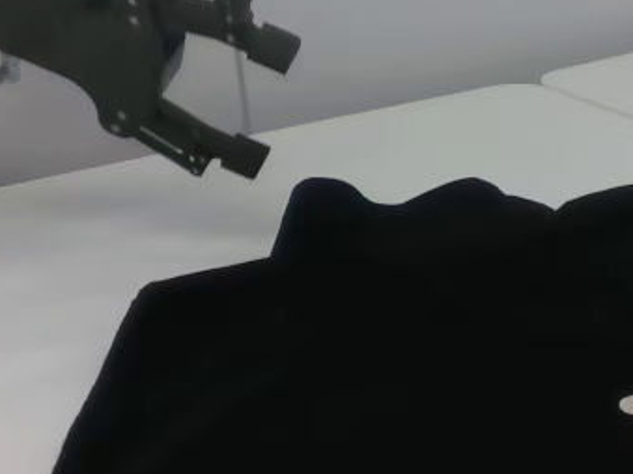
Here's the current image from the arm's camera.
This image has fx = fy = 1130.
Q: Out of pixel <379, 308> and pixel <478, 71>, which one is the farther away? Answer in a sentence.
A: Given pixel <379, 308> and pixel <478, 71>, the farther one from the lens is pixel <478, 71>.
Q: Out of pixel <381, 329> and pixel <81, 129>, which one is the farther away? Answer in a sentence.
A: Given pixel <381, 329> and pixel <81, 129>, the farther one from the lens is pixel <81, 129>.
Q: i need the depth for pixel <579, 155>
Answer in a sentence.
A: Along the camera's viewing axis, pixel <579, 155> is 65.7 cm out.
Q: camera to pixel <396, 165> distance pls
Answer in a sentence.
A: The distance between the lens and pixel <396, 165> is 67.7 cm.
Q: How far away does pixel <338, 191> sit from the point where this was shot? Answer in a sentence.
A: From the lens, pixel <338, 191> is about 59.4 cm away.
